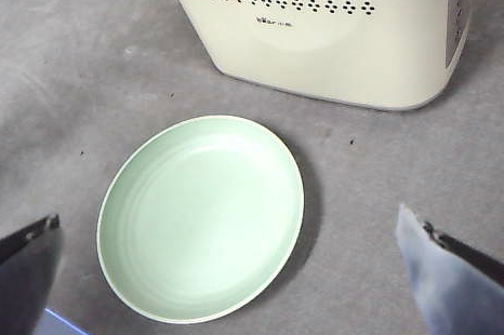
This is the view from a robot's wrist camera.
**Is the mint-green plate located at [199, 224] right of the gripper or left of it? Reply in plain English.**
The mint-green plate located at [199, 224] lies to the gripper's left.

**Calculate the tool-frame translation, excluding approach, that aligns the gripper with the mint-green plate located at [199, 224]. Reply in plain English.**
To center the mint-green plate located at [199, 224] on the tool axis, the gripper moves 3.3 cm to the left and 17.1 cm down.

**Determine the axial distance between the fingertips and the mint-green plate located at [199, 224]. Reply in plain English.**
The mint-green plate located at [199, 224] lies ahead of the gripper tips, along the gripper axis, by 27.8 cm.

